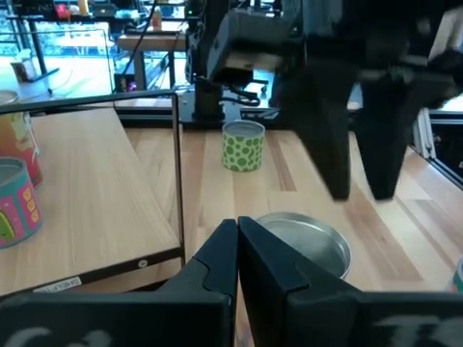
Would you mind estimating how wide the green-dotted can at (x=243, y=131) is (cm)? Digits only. 6
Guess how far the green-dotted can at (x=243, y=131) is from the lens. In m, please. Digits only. 0.47
